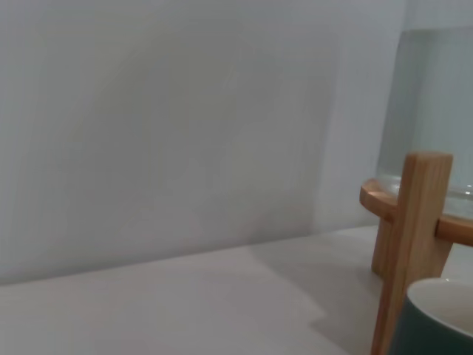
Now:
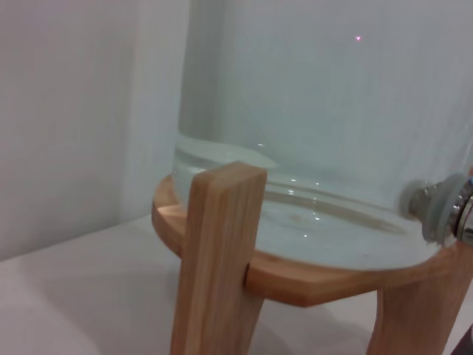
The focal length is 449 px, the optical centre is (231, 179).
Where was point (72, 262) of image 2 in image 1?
[284, 252]
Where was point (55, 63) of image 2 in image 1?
[282, 110]
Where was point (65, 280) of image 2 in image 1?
[282, 262]
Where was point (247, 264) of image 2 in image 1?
[438, 219]
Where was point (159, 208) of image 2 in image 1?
[369, 192]
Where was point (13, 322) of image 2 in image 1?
[254, 278]
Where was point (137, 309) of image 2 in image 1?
[337, 285]
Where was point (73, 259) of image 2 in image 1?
[284, 251]
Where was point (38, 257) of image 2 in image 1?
[260, 246]
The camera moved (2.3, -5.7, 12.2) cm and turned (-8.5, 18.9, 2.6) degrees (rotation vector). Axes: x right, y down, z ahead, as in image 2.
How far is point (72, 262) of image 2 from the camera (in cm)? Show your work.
Match in image 1: (284, 252)
Lens distortion: small
Without the rotation = (284, 252) rotated by (8.5, -18.9, -2.6) degrees = (136, 186)
Shift in y = 186 − 262 = -76 px
Pixels from centre = 186 − 179 = 7 px
Depth = (focal length × move down − pixels from centre × move ahead) ÷ shift = (449 × (-5.7) − 7 × 12.2) ÷ (-76) = (-2559.3 − 85.4) ÷ (-76) = -2644.7 ÷ (-76) = 34.8 cm
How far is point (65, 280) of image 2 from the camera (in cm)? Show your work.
Match in image 1: (282, 262)
Lens distortion: small
Without the rotation = (282, 262) rotated by (8.5, -18.9, -2.6) degrees = (135, 196)
Shift in y = 196 − 280 = -84 px
Pixels from centre = 196 − 179 = 17 px
Depth = (focal length × move down − pixels from centre × move ahead) ÷ shift = (449 × (-5.7) − 17 × 12.2) ÷ (-84) = (-2559.3 − 207.4) ÷ (-84) = -2766.7 ÷ (-84) = 32.9 cm
